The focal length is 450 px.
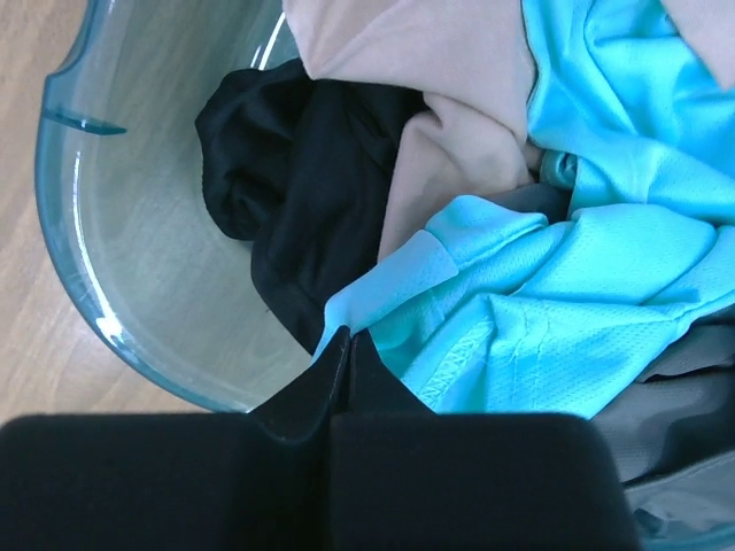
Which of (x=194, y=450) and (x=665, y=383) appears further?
(x=665, y=383)

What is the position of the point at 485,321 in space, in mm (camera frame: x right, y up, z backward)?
(34, -13, -135)

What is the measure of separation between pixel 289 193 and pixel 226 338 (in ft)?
0.393

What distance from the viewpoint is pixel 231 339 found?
247mm

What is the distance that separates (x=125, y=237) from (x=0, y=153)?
2.43 inches

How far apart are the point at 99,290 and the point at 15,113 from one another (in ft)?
0.376

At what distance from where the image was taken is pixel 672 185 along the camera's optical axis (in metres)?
0.147

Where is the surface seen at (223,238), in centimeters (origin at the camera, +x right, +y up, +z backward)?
(-7.4, 2.0, -22.6)

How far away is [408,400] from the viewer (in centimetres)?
8.7

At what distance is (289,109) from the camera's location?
7.09 inches

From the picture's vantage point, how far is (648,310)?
0.139 metres

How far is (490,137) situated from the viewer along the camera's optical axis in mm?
143

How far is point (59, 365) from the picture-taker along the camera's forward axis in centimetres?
24.2

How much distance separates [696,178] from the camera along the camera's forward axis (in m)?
0.146

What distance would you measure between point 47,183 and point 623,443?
0.645 feet

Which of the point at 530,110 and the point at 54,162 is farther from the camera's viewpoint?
the point at 530,110

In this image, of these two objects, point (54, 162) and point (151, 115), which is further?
point (151, 115)

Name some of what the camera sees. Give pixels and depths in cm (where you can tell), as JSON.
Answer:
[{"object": "clear plastic tub", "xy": [138, 287]}, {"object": "bright turquoise mesh t-shirt", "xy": [597, 287]}, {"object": "table", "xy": [25, 344], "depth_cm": 23.5}]
